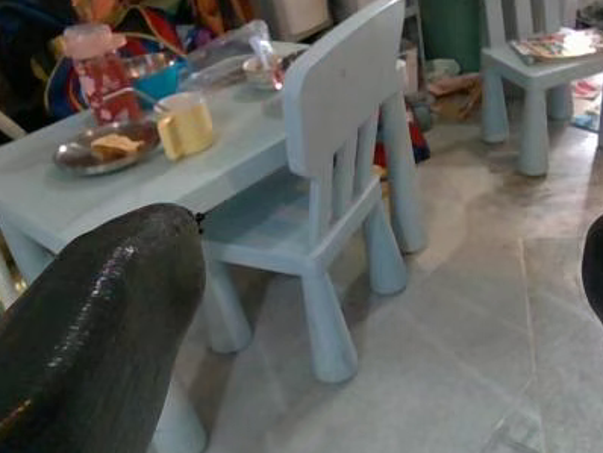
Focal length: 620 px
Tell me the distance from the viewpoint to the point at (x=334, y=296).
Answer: Approximately 41.5 inches.
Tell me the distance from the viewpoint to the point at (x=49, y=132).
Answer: Approximately 46.1 inches.
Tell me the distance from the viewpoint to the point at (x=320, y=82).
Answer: Approximately 32.5 inches.
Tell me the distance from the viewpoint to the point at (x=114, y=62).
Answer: Approximately 42.5 inches.
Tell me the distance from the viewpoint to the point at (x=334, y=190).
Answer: Approximately 40.2 inches.
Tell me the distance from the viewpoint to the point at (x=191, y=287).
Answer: Approximately 3.9 inches.
